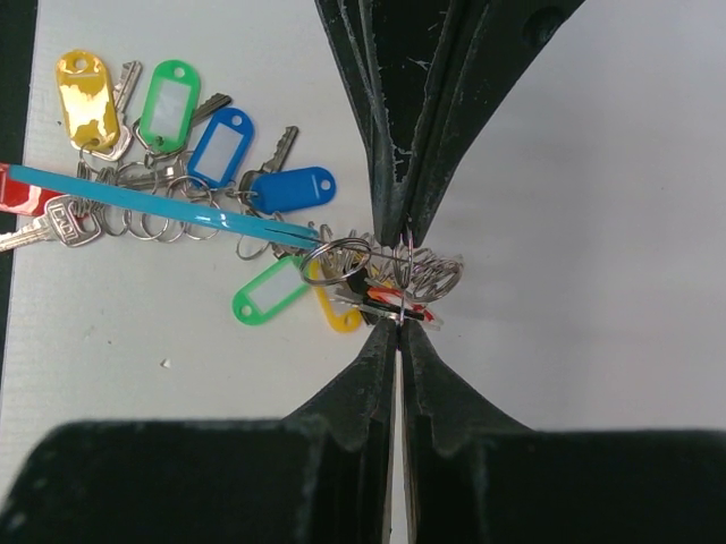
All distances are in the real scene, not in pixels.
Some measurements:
### How far do you reckon the spot at <213, 330> is from the spot at <711, 163>?
15.7 inches

### More than 30 inches between the camera and the spot at <484, 135>?
no

### Depth estimate for the spot at <243, 283>, please.
10.8 inches

### What depth does the camera see the spot at <22, 88> at?
9.9 inches

